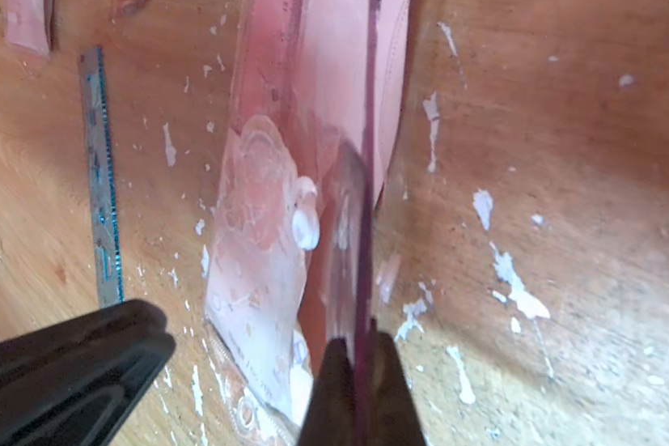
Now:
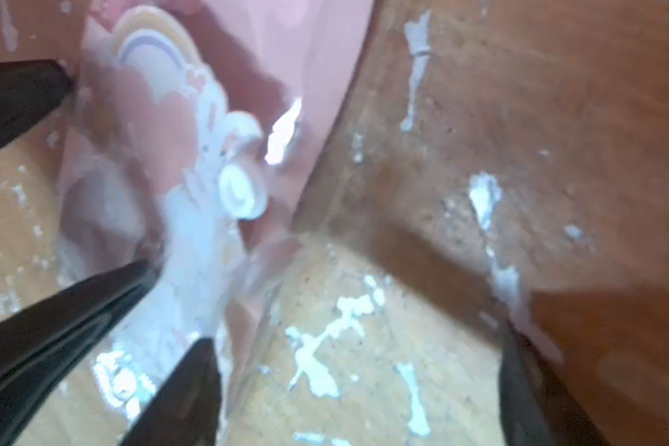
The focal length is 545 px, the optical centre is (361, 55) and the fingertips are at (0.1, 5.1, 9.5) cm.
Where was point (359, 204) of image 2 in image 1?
[409, 230]
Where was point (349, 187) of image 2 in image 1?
[402, 218]
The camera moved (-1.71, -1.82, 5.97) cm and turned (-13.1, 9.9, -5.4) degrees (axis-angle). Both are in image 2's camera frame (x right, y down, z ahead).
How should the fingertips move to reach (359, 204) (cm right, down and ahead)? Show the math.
In image 1: (409, 230)
Lens distortion: small
Corrected for the turn = (409, 230) rotated by (13.1, -9.9, 5.4) degrees = (304, 99)
Parallax in y = 99 - 204 = -105 px
Pixels from centre = 99 - 55 = 44 px
Depth = (focal length * move down - pixels from centre * move ahead) / parallax = (545 * (-1.82) - 44 * 5.97) / (-105) = (-991.9 - 262.68) / (-105) = -1254.58 / (-105) = 11.9 cm
Right of the camera: about 0.0 cm
Down from the camera: about 3.1 cm
From the fingertips = (right, down, depth) - fingertips = (0.0, 3.1, 11.9) - (0.1, 5.1, 9.5) = (-0.1, -2.0, 2.4) cm
Between the fingers? no
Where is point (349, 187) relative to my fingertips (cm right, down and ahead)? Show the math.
In image 1: (402, 218)
Lens distortion: small
Corrected for the turn = (402, 218) rotated by (13.1, -9.9, 5.4) degrees = (298, 88)
Parallax in y = 88 - 187 = -99 px
Pixels from centre = 88 - 55 = 33 px
Depth = (focal length * move down - pixels from centre * move ahead) / parallax = (545 * (-1.82) - 33 * 5.97) / (-99) = (-991.9 - 197.01) / (-99) = -1188.91 / (-99) = 12.0 cm
Right of the camera: about -0.3 cm
Down from the camera: about 2.7 cm
From the fingertips = (right, down, depth) - fingertips = (-0.3, 2.7, 12.0) - (0.1, 5.1, 9.5) = (-0.4, -2.4, 2.5) cm
Between the fingers? no
